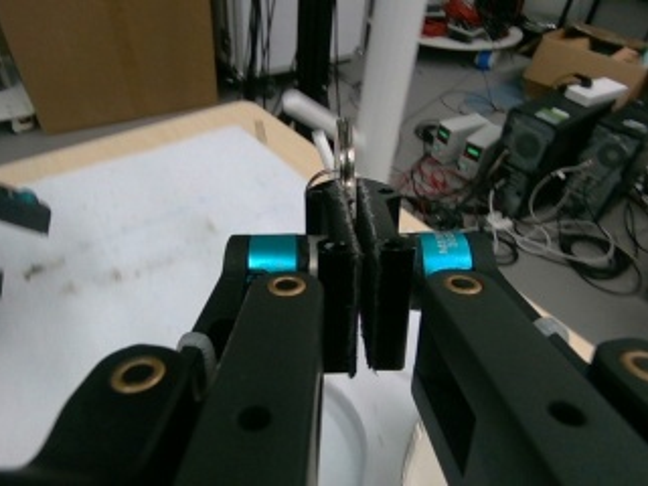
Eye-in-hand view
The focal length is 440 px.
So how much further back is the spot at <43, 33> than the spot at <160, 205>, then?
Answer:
110.6 centimetres
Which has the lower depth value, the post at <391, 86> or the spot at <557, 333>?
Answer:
The spot at <557, 333>
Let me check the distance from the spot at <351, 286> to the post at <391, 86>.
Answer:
12.8 centimetres
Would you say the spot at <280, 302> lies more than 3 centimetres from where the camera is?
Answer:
Yes
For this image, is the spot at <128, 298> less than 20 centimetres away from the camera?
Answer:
No
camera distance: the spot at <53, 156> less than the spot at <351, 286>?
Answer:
No
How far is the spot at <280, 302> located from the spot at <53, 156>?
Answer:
56.7 centimetres
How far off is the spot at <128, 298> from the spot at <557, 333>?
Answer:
35.7 centimetres
